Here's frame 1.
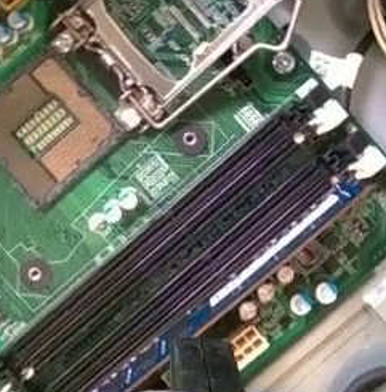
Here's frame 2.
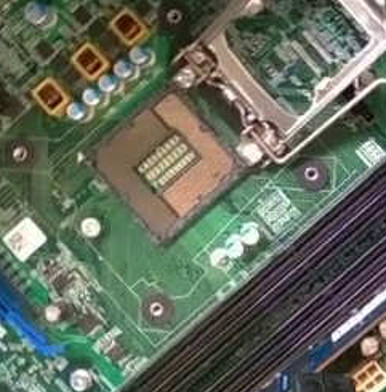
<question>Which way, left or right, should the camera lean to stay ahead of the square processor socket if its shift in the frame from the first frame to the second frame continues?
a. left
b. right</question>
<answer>b. right</answer>
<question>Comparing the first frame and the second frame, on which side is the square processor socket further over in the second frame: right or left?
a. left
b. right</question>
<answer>b. right</answer>
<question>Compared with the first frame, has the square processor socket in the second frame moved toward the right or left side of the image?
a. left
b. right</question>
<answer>b. right</answer>
